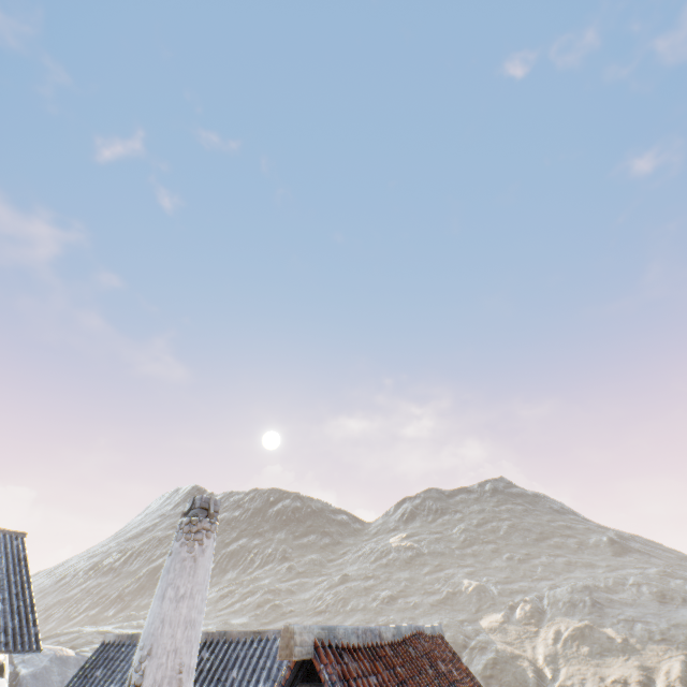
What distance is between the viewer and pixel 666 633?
35.4 meters

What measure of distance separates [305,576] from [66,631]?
132 ft

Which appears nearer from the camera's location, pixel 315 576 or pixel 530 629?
pixel 530 629

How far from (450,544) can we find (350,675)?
280 ft

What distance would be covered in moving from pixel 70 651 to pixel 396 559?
58.3m

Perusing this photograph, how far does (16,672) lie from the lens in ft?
78.2

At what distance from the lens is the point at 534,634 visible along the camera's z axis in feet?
131

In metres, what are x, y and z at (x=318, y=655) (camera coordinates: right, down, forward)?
(-0.32, 3.90, 4.29)

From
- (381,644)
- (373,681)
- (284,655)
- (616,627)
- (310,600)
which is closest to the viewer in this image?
(284,655)

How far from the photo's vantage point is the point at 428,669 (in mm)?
6812

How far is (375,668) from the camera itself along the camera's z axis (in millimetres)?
5258

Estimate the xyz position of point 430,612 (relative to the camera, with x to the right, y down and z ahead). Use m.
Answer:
(12.26, 37.70, 48.16)

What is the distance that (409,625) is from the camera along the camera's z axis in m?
7.75

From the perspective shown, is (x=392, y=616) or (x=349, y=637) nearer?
(x=349, y=637)

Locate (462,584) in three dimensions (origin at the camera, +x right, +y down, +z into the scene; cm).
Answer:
(1912, 3885, 5538)

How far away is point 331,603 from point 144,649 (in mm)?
61969

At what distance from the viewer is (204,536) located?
20.6ft

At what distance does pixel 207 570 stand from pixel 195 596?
416 mm

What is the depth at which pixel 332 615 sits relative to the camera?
169 feet

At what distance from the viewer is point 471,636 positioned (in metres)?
41.1

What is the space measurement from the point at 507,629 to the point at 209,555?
52.0 meters

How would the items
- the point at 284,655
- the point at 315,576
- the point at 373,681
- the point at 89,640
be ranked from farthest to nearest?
1. the point at 315,576
2. the point at 89,640
3. the point at 373,681
4. the point at 284,655

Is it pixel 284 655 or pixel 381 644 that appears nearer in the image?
pixel 284 655
